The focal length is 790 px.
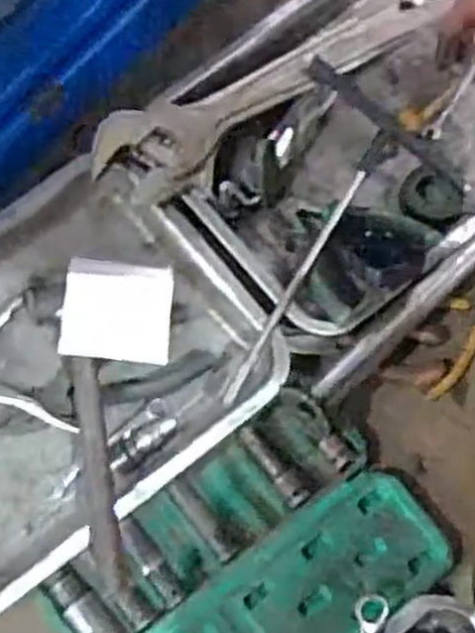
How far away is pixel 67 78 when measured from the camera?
26.01 inches

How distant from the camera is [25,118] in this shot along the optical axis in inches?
25.70

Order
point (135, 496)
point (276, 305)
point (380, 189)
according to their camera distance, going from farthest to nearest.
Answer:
point (380, 189)
point (276, 305)
point (135, 496)

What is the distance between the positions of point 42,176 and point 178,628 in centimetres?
39.1

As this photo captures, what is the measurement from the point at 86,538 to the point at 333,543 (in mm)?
203

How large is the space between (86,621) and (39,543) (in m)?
0.080

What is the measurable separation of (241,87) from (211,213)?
0.385 ft

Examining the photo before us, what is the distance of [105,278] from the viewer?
65.6cm

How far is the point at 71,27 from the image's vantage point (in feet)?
2.110

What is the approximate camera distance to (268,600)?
0.620m

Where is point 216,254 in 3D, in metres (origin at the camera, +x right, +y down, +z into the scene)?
(-0.018, -0.051, 0.678)

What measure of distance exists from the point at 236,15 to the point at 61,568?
545 millimetres

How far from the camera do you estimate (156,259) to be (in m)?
0.704

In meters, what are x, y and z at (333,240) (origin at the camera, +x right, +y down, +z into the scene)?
(0.081, -0.063, 0.695)

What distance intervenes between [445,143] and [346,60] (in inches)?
5.20

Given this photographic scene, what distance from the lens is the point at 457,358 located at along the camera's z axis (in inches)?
27.76

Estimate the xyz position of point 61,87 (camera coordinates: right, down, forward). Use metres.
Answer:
(-0.142, -0.182, 0.660)

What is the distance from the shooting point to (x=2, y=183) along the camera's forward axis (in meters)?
0.661

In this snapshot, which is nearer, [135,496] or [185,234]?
[135,496]

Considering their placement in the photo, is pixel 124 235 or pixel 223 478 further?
pixel 124 235

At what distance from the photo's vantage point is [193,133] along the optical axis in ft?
2.215

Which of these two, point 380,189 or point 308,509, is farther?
point 380,189

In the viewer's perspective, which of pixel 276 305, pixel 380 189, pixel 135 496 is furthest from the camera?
pixel 380 189
